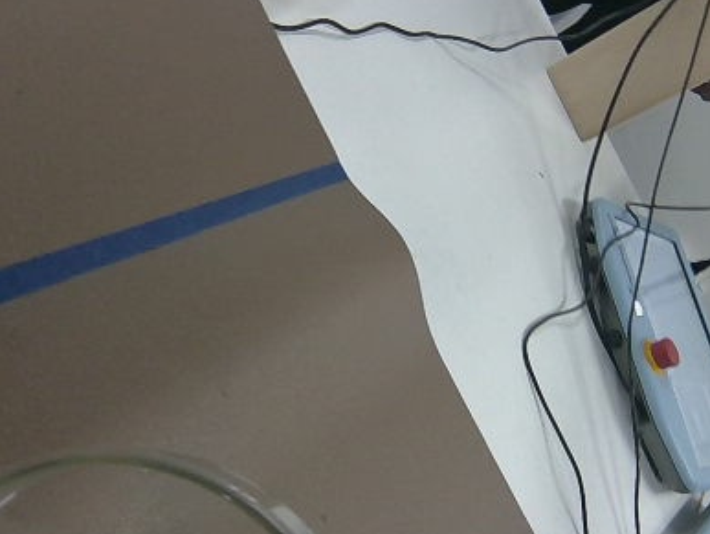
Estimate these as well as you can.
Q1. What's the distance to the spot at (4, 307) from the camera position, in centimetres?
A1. 25.0 centimeters

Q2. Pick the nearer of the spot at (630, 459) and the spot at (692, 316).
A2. the spot at (630, 459)

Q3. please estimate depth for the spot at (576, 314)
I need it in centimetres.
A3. 79.0 centimeters

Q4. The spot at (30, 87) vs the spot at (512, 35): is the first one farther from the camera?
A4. nope

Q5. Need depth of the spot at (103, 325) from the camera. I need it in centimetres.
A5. 27.1 centimeters

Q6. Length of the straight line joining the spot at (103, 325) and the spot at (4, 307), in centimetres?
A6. 3.2 centimeters

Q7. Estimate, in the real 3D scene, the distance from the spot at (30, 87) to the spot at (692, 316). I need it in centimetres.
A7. 81.0 centimeters

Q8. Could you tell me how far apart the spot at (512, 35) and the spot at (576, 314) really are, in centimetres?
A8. 35.0 centimeters

